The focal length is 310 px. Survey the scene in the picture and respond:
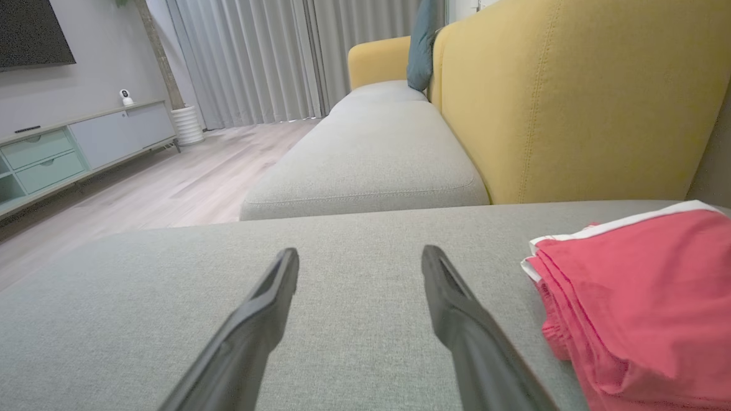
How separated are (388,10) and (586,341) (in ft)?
12.579

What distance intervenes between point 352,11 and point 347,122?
280.6 centimetres

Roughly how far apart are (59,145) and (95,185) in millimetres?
539

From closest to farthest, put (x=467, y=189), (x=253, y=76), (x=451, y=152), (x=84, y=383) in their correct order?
(x=84, y=383) → (x=467, y=189) → (x=451, y=152) → (x=253, y=76)

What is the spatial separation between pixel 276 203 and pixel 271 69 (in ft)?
11.504

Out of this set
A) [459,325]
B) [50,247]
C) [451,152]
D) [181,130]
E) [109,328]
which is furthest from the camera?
[181,130]

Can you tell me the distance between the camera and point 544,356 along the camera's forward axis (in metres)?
0.212

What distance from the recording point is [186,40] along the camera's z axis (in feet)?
11.829

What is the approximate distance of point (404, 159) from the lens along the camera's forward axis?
0.729 m

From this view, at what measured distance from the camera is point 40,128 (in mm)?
1746

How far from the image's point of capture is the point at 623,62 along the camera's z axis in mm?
448

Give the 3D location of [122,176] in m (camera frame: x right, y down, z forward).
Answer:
(-2.026, -0.250, 2.482)

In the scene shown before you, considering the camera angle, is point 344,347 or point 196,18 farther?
point 196,18

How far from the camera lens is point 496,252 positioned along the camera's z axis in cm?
32.8

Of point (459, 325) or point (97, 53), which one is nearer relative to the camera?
point (459, 325)

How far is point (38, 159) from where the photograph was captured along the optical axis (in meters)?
1.747

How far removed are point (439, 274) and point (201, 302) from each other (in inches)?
12.02

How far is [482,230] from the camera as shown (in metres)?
0.376

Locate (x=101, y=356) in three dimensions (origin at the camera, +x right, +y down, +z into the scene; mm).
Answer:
(-247, 141, 259)

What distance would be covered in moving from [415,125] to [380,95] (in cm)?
94.2

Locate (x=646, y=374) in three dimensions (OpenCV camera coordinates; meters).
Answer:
(0.133, 0.079, 0.136)

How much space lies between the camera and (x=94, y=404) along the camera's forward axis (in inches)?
8.56

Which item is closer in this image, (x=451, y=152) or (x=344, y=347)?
(x=344, y=347)
